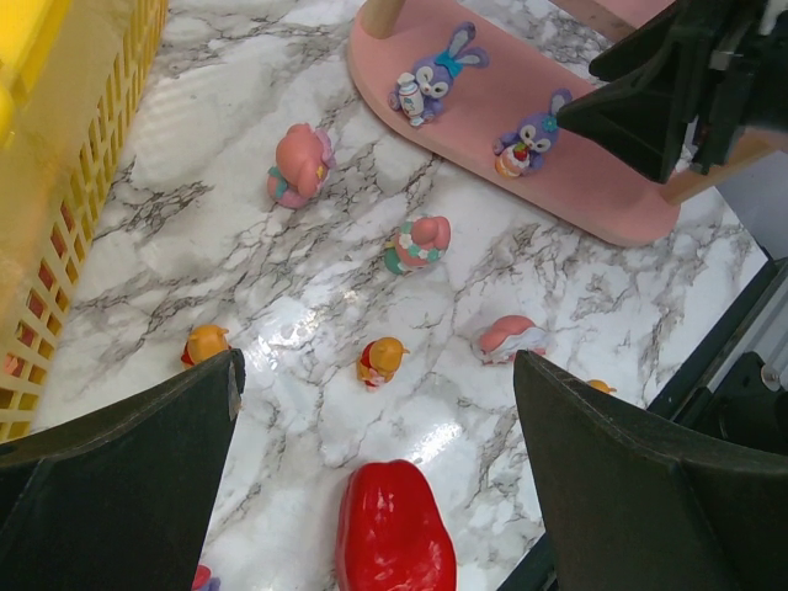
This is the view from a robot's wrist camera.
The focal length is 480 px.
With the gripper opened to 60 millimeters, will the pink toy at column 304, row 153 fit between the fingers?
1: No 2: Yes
2
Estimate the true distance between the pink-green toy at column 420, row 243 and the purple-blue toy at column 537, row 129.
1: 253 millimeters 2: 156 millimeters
2
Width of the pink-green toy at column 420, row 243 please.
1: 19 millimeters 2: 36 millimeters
2
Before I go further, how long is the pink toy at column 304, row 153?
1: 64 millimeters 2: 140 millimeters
1
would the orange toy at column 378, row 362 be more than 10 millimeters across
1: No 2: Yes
2
